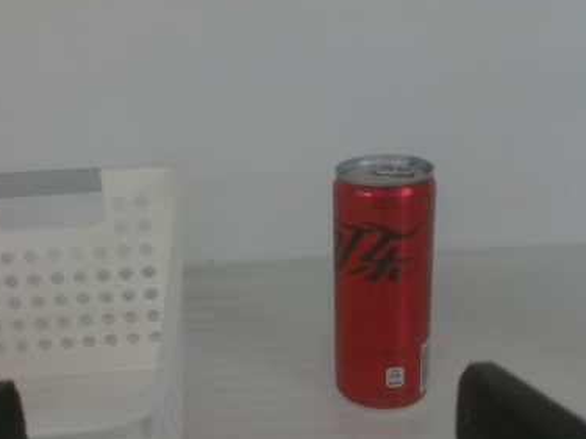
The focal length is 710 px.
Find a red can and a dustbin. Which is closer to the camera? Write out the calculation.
Red can: pixel (383, 281), depth: about 39.0 cm
Dustbin: pixel (63, 274), depth: about 46.6 cm
Compare the depths: 39.0 < 46.6
Answer: red can
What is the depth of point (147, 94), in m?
0.581
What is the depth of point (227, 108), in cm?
58.7
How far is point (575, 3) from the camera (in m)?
0.561
